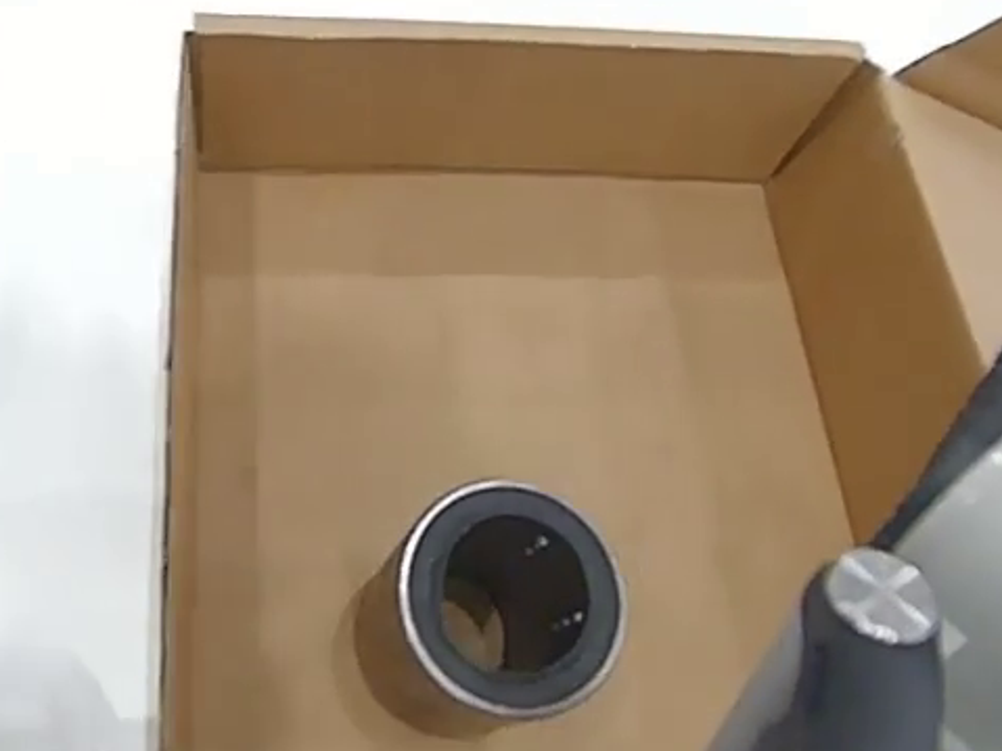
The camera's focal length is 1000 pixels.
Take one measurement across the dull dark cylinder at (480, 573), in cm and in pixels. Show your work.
Real size ≈ 4.9 cm
Opposite edges: (462, 489), (513, 724)
Size in pixels = √((513 − 462)² + (724 − 489)²) = 240 px
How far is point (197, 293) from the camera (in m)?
0.306
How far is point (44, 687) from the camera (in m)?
0.261
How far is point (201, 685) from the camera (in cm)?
26.2
